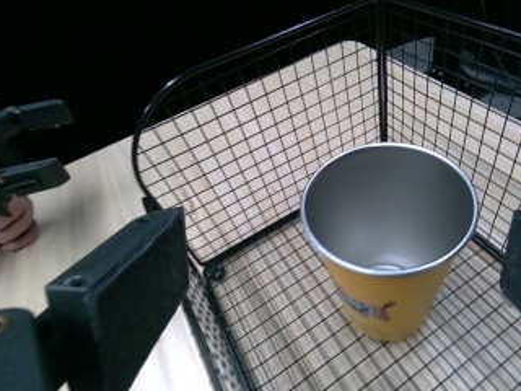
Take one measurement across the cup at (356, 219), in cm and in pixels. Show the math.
Physical span: about 8.0 cm
Edges: (304, 190), (448, 270)
Apparent span = sqrt((448 - 304)^2 + (270 - 190)^2) = 165 px
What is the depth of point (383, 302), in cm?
18.0
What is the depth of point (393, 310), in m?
0.188
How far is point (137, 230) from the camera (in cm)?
7.8
